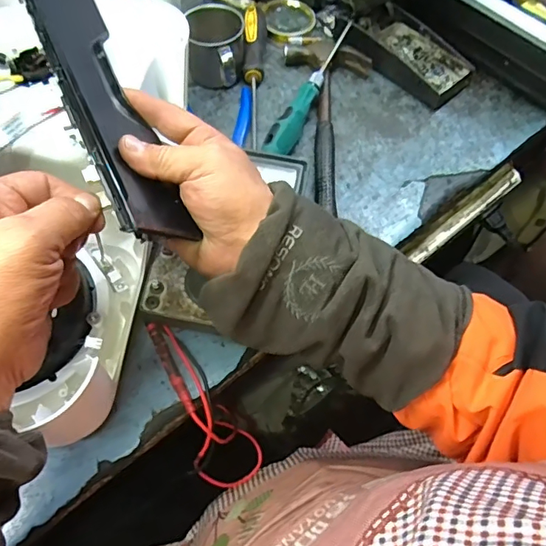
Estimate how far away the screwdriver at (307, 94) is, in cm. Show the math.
Edges: (353, 18), (272, 153)
Real size parallel to the image plane: about 17.5 cm
Apparent size = sqrt((353 - 272)^2 + (153 - 18)^2) = 157 px
Focal length: about 490 px
Depth = focal length * real size / apparent size = 490 * 17.5 / 157 = 54.6 cm
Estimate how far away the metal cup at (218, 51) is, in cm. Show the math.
Edges: (213, 3), (218, 89)
Real size parallel to the image plane: about 9.6 cm
Apparent size = sqrt((218 - 213)^2 + (89 - 3)^2) = 86 px
Depth = focal length * real size / apparent size = 490 * 9.6 / 86 = 54.7 cm
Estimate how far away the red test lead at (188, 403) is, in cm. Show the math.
Edges: (146, 326), (258, 471)
Real size parallel to the image plane: about 16.7 cm
Apparent size = sqrt((258 - 146)^2 + (471 - 326)^2) = 183 px
Depth = focal length * real size / apparent size = 490 * 16.7 / 183 = 44.7 cm
